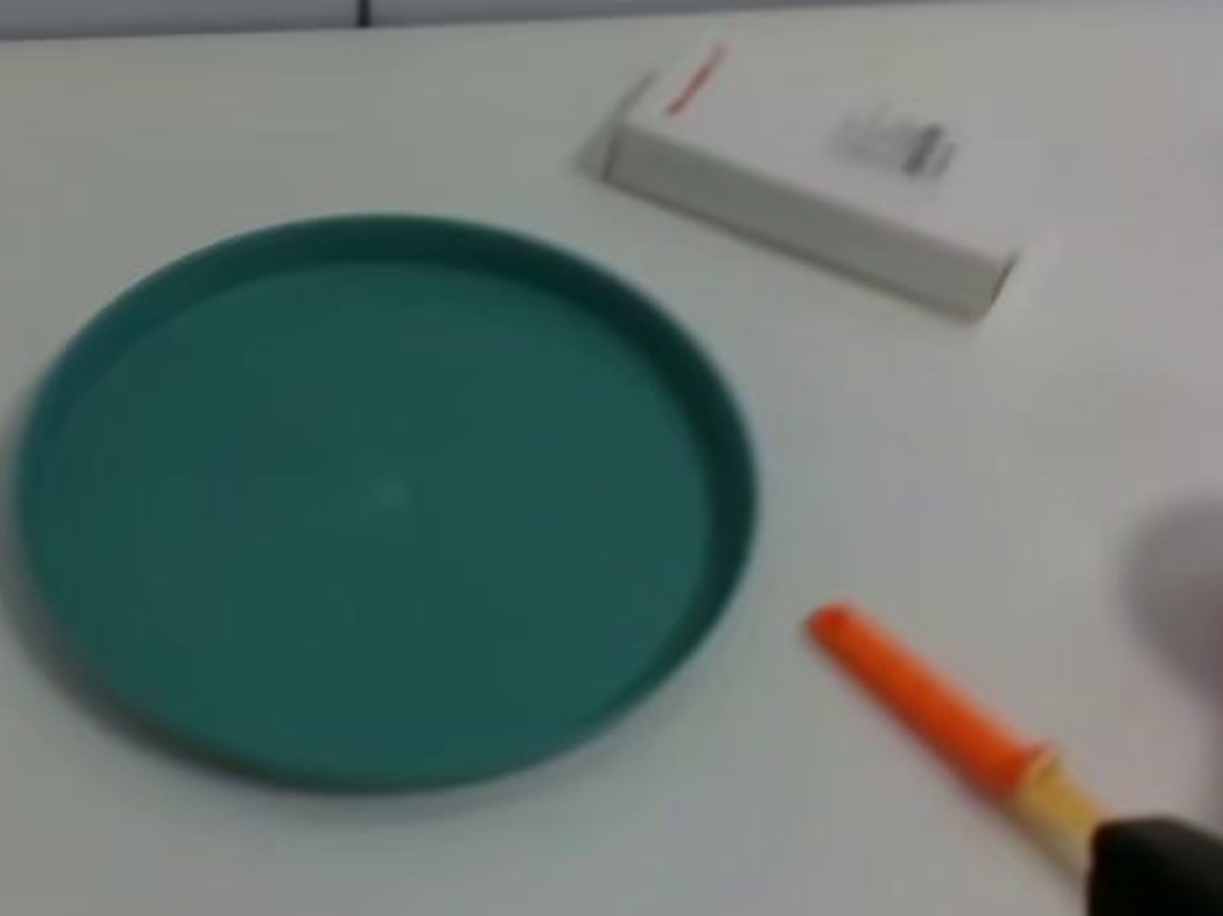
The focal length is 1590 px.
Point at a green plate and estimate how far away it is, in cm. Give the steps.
Position in the image: (385, 493)
Endpoints: (14, 505), (753, 505)
Size in pixels = 753 − 14 = 739 px
True size ≈ 22.6 cm
Depth = focal length × true size / size in pixels = 1590 × 22.6 / 739 = 48.6 cm
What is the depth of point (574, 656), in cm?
46.8
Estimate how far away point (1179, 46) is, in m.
0.705
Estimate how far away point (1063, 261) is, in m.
0.605
